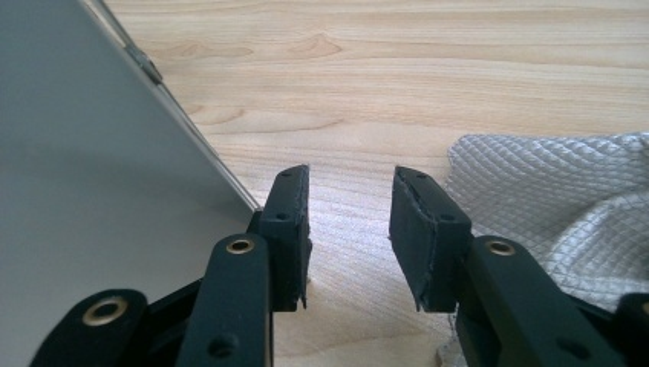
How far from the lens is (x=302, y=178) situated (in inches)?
3.70

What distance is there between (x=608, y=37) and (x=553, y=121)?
0.069 m

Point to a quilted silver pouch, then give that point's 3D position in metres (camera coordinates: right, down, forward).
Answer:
(551, 207), at (0.076, 0.008, 0.110)

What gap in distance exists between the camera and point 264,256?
0.214 feet

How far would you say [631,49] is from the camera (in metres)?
0.170

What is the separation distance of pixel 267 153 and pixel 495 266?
14.1cm

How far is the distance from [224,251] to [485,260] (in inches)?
2.04

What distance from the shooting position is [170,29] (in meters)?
0.284

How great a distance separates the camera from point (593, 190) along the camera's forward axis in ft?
0.331

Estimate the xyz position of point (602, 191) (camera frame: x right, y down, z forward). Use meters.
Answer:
(0.084, 0.003, 0.100)

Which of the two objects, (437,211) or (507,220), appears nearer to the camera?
(437,211)

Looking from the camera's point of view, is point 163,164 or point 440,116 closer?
point 163,164

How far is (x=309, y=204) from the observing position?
0.161 metres

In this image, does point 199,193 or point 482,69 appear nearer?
point 199,193

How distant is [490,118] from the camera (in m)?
0.165

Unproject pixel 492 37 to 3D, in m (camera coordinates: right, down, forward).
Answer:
(0.100, -0.087, 0.196)

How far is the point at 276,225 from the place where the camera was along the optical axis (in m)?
0.073

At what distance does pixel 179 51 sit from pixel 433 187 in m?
0.250
